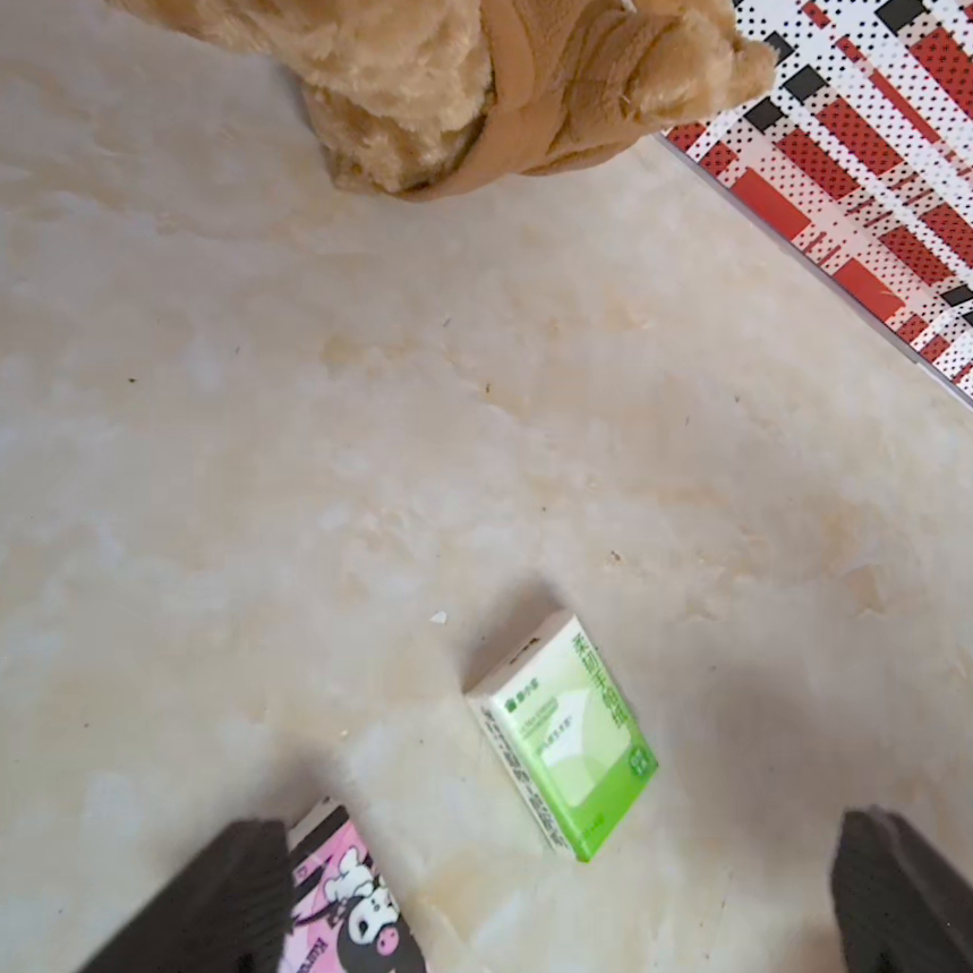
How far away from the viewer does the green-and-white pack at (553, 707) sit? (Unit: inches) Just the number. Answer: 11.8
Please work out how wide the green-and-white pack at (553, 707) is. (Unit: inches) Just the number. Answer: 2.2
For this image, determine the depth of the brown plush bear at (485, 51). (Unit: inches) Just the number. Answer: 10.8
